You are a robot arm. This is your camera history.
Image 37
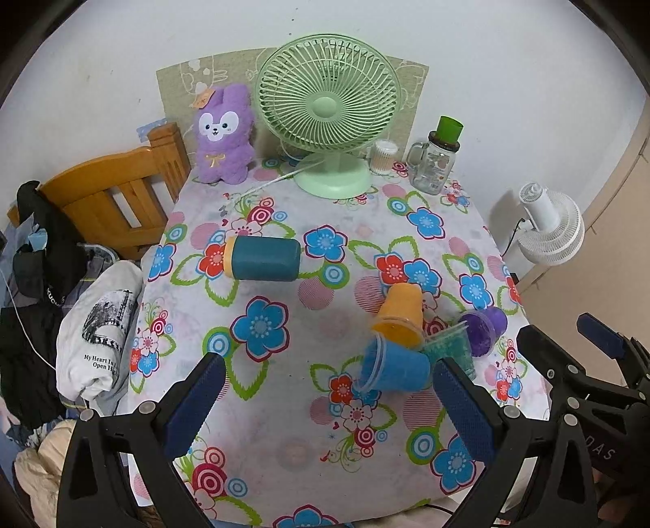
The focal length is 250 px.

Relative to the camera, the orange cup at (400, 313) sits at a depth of 29.5 centimeters.
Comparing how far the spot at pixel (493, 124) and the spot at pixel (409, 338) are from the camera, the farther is the spot at pixel (493, 124).
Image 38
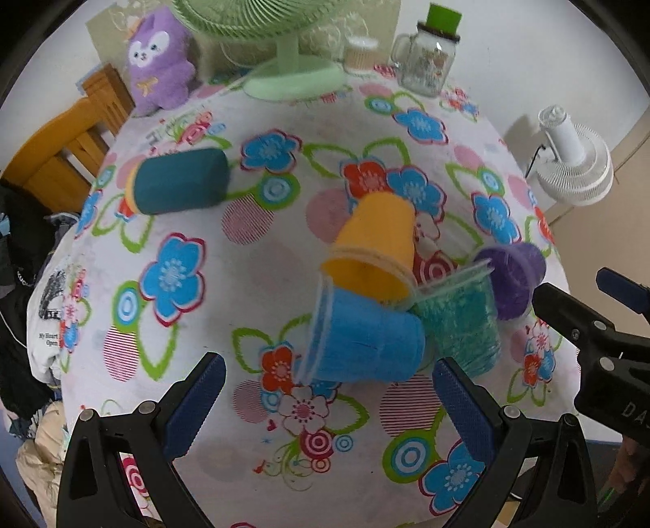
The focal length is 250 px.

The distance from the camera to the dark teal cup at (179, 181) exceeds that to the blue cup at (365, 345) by 5.3 centimeters.
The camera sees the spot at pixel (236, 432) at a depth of 17.6 centimeters.
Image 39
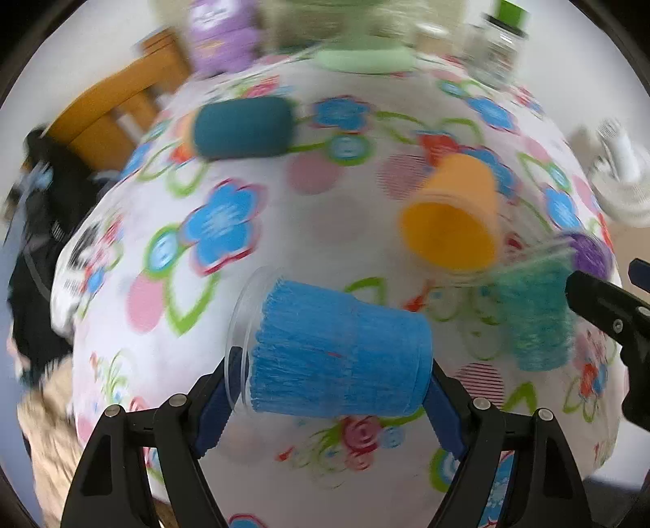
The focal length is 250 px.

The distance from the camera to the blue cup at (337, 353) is 8.3 centimeters.
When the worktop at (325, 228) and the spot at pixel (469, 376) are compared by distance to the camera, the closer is the spot at pixel (469, 376).
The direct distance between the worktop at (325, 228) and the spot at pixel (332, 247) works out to 1.8 centimeters.
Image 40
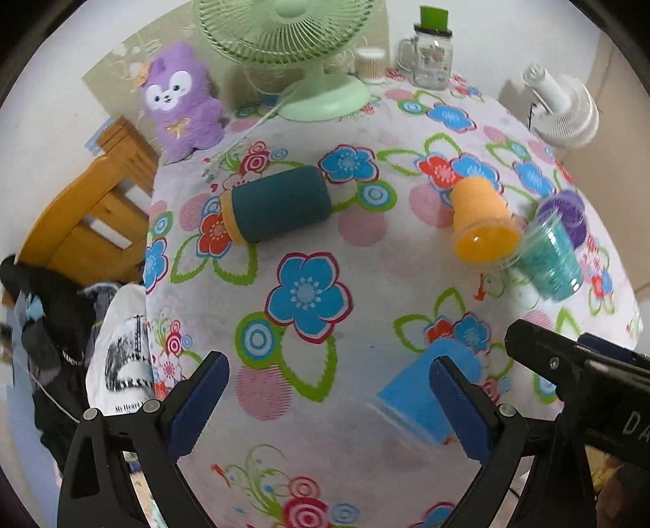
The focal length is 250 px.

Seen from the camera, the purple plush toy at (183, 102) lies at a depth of 27.4 centimeters.
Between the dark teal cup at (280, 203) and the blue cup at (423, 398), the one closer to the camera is the blue cup.
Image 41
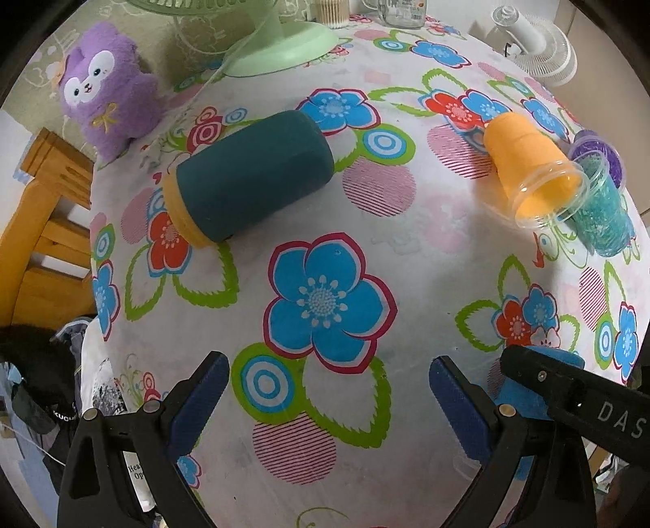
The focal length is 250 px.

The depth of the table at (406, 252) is 16.0 centimeters.
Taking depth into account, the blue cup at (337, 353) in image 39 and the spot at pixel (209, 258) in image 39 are 15.9 centimeters apart.
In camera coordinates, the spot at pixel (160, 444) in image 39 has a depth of 4.6 centimeters.
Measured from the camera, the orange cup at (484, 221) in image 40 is 17.1 centimeters away.
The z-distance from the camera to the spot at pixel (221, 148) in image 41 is 13.3 centimeters.
